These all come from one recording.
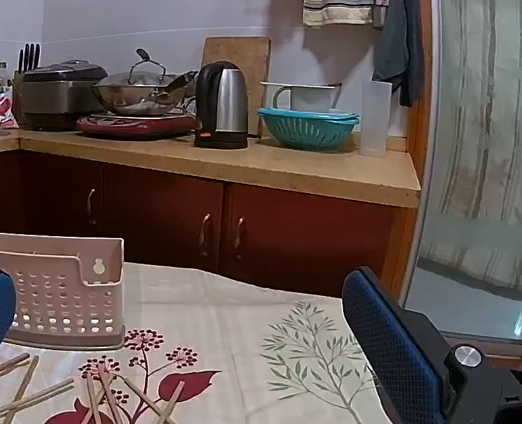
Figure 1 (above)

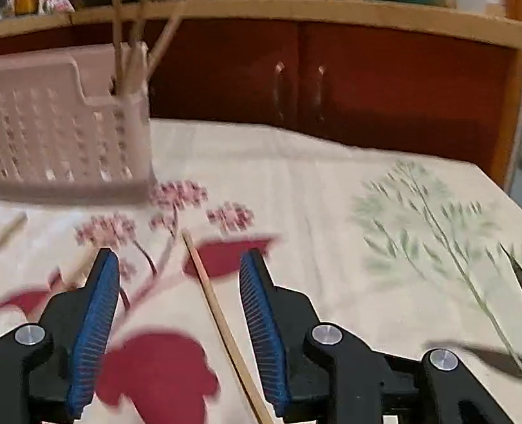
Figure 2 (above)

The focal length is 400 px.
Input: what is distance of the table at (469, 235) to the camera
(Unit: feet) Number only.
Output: 1
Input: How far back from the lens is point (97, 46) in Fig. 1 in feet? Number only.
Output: 5
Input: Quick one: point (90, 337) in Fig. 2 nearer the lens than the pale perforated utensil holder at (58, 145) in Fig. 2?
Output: yep
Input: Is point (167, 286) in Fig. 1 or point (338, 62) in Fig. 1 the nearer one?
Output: point (167, 286) in Fig. 1
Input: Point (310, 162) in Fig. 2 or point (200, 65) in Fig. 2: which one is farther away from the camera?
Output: point (200, 65) in Fig. 2
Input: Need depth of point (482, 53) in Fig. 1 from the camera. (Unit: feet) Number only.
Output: 4
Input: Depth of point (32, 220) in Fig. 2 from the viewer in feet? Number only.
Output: 1
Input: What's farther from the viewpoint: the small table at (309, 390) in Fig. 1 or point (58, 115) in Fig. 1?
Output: point (58, 115) in Fig. 1
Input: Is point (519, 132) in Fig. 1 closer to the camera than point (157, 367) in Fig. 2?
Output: nope
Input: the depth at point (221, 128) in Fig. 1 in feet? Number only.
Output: 3
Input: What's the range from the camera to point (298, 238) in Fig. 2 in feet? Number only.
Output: 1
